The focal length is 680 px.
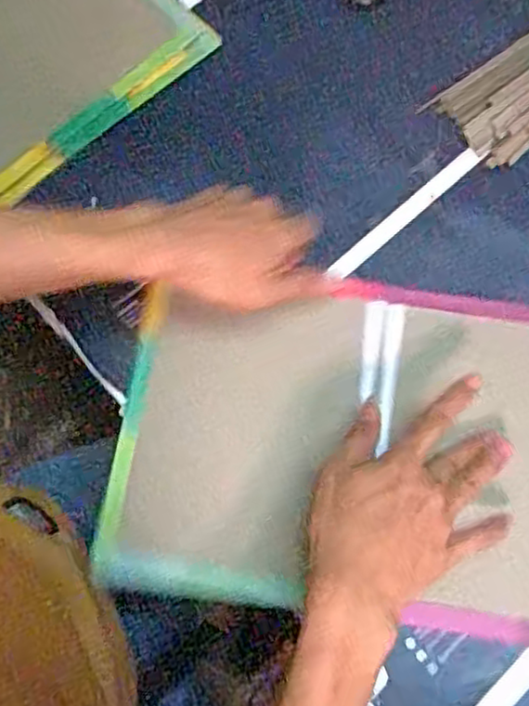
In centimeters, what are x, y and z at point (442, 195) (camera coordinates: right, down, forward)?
(14.8, -13.1, 55.5)

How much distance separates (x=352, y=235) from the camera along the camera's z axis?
21.36 inches

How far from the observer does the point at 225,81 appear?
0.582 meters

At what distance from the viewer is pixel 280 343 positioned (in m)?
0.514

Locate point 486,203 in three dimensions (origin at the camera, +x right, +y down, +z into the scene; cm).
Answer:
(18.3, -12.3, 54.8)

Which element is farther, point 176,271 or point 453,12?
point 453,12

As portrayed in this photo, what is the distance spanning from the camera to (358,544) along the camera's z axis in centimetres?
40.4

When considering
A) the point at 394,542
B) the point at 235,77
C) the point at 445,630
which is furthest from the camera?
the point at 235,77

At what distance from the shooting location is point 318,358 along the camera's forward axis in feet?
1.677

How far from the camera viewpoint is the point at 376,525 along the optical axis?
1.345ft

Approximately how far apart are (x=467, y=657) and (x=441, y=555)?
0.282 ft

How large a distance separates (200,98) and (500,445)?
37.6cm

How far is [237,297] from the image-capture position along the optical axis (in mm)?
450

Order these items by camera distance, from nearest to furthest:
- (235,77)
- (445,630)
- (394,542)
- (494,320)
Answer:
(394,542) < (445,630) < (494,320) < (235,77)

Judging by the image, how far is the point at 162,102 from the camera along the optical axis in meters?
0.582

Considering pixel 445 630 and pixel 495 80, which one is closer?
pixel 445 630

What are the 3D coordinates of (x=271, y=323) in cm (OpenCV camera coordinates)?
(0.5, -2.2, 51.4)

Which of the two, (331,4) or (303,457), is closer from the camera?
(303,457)

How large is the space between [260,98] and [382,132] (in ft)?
0.364

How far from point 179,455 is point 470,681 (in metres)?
0.247

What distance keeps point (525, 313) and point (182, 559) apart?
312 mm

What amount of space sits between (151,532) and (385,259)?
272 mm

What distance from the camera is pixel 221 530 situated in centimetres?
49.2
